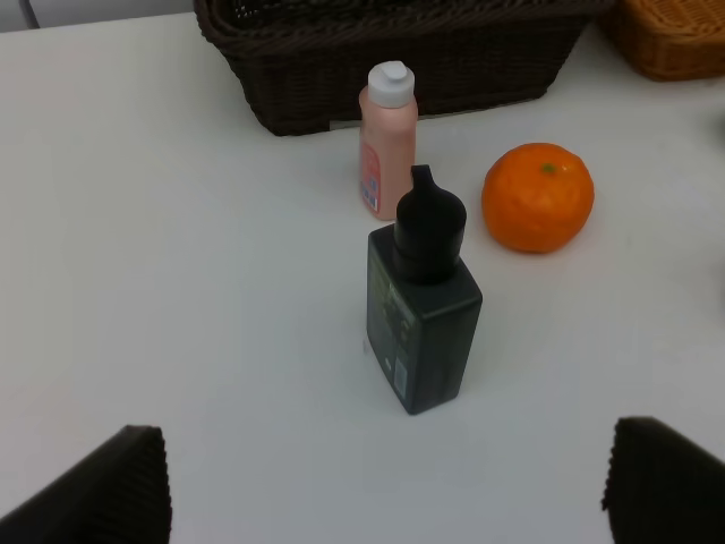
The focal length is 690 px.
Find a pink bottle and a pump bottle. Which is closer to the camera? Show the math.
Pink bottle: pixel (385, 138), depth ≈ 42.2 cm
Pump bottle: pixel (421, 312), depth ≈ 30.0 cm
Compare the depths: 30.0 < 42.2
Answer: pump bottle
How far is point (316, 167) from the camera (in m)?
0.507
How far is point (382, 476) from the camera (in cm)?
36.5
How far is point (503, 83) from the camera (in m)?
0.528
